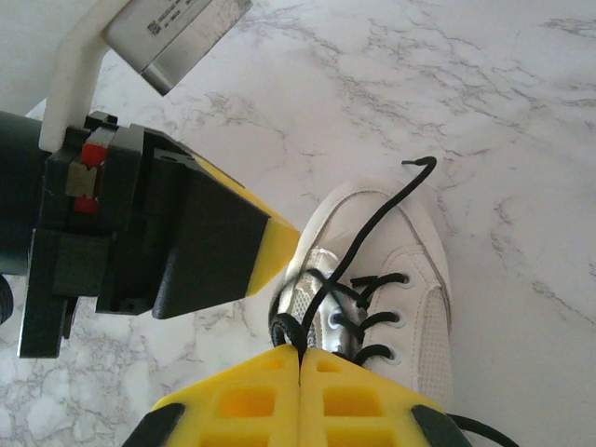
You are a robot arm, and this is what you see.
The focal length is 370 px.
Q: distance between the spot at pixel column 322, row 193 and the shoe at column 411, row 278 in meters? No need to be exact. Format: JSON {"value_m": 0.13}
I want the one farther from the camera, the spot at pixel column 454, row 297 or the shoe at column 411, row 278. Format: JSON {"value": "spot at pixel column 454, row 297"}
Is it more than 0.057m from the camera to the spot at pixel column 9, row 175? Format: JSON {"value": true}
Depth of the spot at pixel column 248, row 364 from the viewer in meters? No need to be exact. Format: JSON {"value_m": 0.08}
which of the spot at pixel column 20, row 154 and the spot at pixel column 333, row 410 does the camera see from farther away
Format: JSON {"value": "spot at pixel column 20, row 154"}
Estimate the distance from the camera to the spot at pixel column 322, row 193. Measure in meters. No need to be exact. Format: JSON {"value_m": 0.27}
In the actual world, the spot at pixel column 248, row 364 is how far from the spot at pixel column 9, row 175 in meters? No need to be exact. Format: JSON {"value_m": 0.09}
